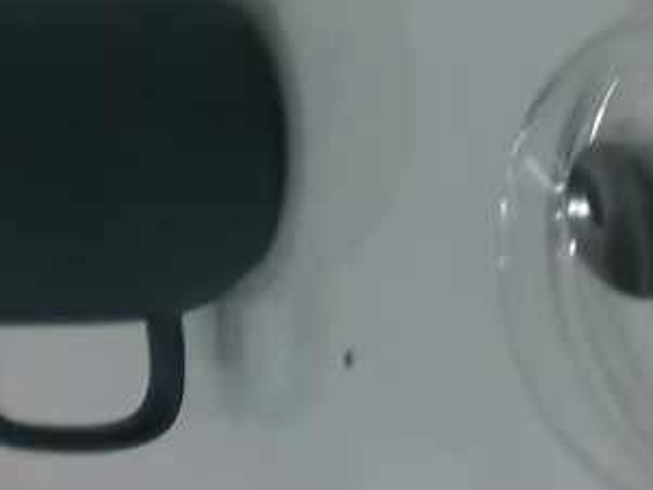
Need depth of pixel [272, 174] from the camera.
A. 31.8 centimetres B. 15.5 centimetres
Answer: A.
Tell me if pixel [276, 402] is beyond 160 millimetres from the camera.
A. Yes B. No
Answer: A.
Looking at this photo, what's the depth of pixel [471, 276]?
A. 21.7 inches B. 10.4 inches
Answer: B.
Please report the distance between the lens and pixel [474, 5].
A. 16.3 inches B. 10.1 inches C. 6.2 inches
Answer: B.
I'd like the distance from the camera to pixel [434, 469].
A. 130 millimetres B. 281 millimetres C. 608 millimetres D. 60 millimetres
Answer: B.
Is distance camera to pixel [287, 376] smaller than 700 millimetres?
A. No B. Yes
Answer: B.
